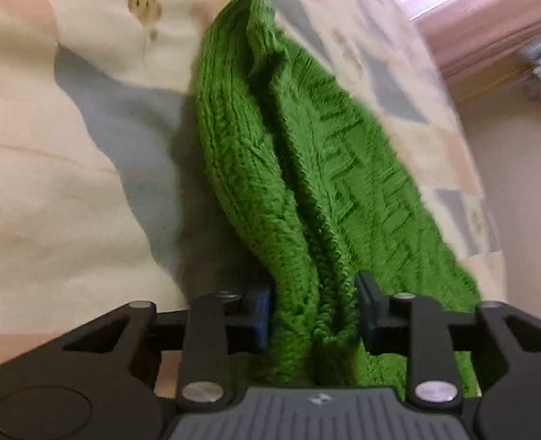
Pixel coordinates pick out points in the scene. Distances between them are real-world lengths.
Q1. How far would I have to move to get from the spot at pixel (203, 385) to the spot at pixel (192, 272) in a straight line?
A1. 7.3 centimetres.

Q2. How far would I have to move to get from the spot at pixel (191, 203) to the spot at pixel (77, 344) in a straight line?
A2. 7.5 centimetres.

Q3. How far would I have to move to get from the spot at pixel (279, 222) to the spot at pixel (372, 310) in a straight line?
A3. 4.4 centimetres.

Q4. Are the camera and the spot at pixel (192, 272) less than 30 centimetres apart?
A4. Yep.

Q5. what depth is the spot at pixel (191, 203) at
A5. 14.4 centimetres.

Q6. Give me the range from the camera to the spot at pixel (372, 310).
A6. 10.3 centimetres.

